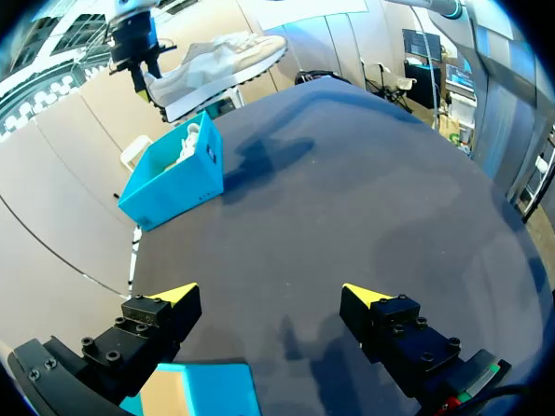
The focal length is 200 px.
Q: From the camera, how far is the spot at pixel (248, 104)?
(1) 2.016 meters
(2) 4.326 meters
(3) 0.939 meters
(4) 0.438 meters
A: 3
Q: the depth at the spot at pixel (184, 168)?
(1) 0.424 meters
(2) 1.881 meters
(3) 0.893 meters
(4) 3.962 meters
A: 1
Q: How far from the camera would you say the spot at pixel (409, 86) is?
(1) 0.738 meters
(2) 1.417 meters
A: 2
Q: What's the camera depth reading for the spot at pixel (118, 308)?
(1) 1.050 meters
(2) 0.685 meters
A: 1
